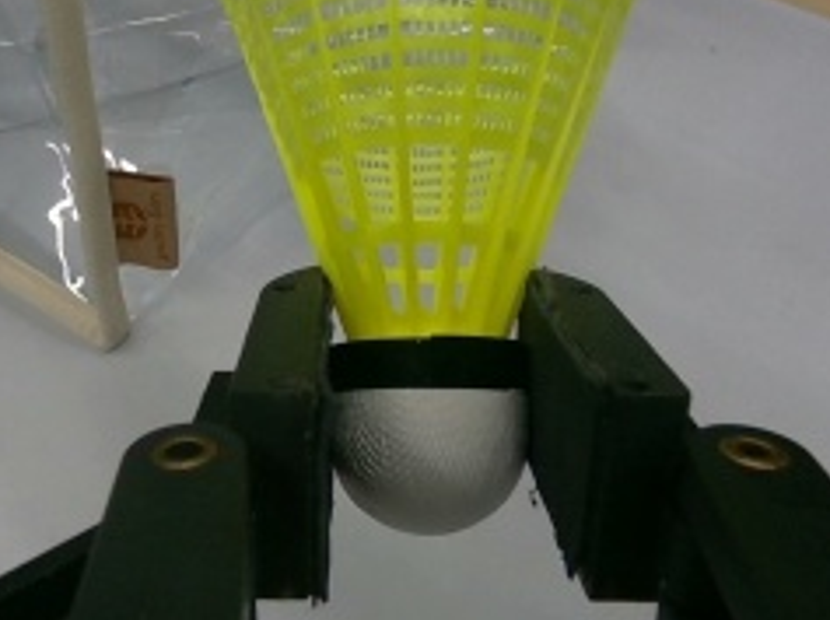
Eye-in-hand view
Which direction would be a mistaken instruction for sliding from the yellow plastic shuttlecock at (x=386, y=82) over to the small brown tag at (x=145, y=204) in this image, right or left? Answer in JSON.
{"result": "right"}

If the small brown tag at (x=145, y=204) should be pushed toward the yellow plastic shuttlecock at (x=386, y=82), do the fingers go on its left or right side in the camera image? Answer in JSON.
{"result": "left"}

